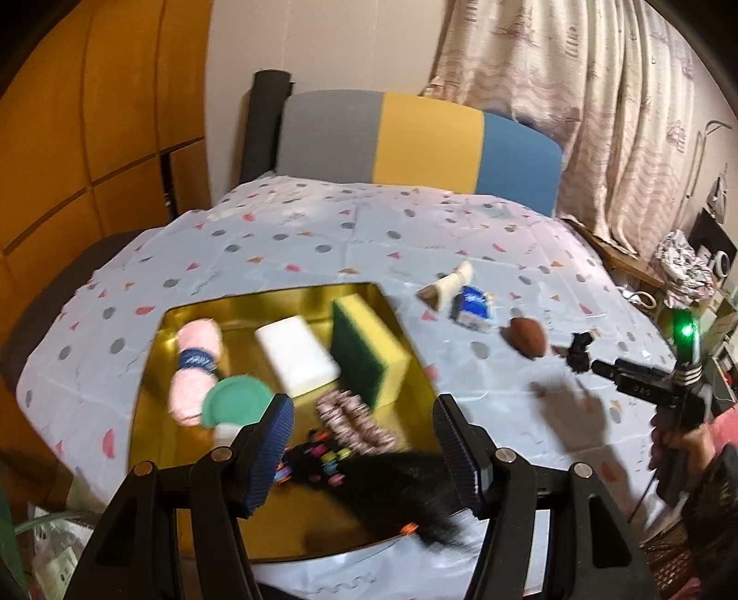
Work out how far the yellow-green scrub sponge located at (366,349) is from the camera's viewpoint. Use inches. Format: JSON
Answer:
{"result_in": 9.7}
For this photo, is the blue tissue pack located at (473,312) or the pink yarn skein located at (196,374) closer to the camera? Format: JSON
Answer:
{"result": "pink yarn skein"}
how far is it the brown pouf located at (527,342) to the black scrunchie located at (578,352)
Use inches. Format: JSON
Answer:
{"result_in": 4.3}
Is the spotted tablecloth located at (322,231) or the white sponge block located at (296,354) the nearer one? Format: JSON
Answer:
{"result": "white sponge block"}
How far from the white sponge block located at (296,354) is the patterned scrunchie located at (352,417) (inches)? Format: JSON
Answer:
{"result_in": 3.5}
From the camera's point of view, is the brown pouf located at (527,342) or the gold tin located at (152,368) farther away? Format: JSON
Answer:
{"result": "brown pouf"}
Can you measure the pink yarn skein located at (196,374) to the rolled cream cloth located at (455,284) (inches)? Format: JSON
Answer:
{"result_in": 14.0}
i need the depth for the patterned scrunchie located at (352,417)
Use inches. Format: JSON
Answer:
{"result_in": 9.8}
